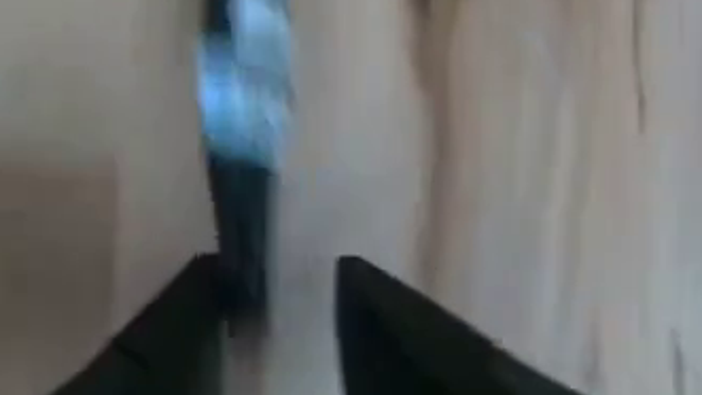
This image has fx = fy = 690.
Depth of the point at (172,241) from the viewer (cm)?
I'd say 11.0 cm.
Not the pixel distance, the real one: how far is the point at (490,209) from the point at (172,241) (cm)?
I get 6.0 cm.
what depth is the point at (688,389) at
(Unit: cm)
It's 15.8 cm away.
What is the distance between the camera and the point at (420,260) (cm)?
Around 13.0 cm.
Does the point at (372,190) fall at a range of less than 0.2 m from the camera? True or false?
True
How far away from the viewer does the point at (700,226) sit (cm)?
Roughly 15.7 cm.
